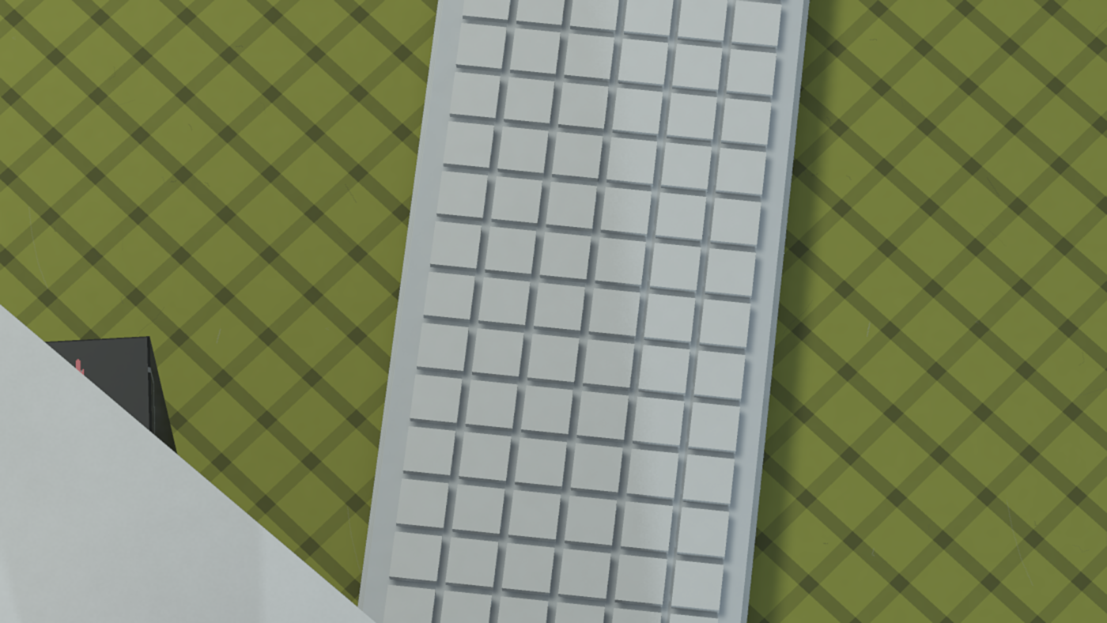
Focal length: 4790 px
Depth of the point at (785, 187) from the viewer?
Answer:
1.66 m
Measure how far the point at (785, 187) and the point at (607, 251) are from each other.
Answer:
0.07 m
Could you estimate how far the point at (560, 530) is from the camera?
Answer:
1.61 m
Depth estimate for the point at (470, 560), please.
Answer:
1.61 m
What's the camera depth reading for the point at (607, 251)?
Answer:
1.65 m
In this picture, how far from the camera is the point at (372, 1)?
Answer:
1.71 m
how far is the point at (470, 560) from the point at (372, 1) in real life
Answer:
0.22 m
